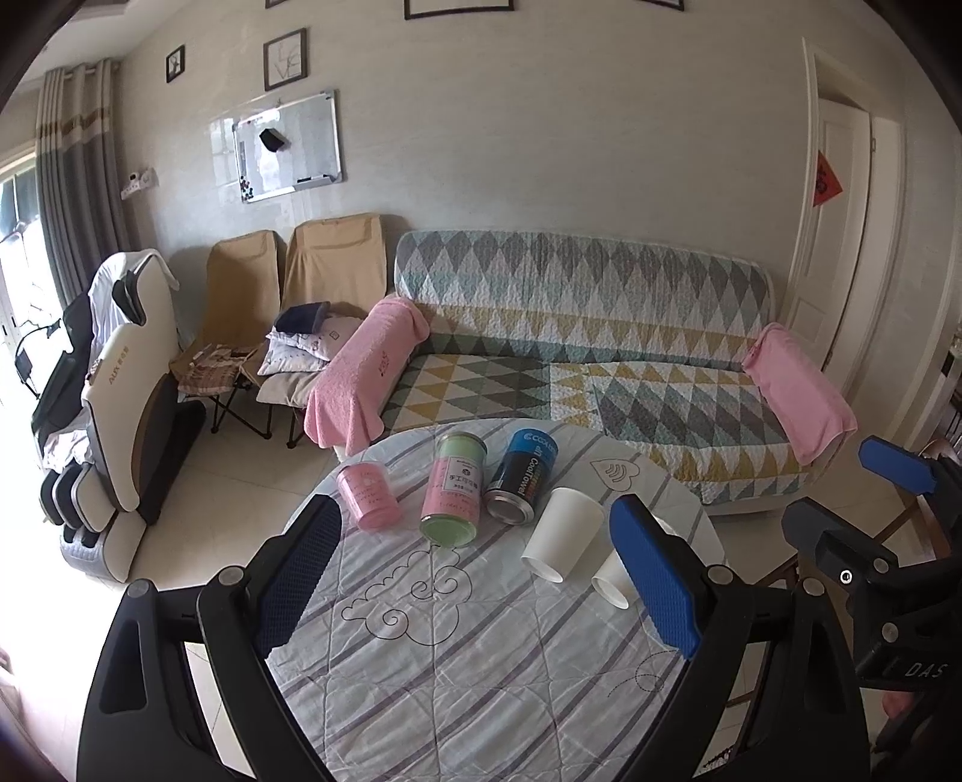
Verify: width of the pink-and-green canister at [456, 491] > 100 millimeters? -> no
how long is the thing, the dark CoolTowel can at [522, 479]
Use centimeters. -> 13 centimeters
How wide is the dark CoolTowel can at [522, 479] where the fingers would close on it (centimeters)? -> 6 centimeters
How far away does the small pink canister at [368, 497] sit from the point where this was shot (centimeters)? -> 41 centimeters
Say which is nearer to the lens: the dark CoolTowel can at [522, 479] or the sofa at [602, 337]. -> the dark CoolTowel can
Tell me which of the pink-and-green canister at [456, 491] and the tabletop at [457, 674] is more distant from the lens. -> the pink-and-green canister
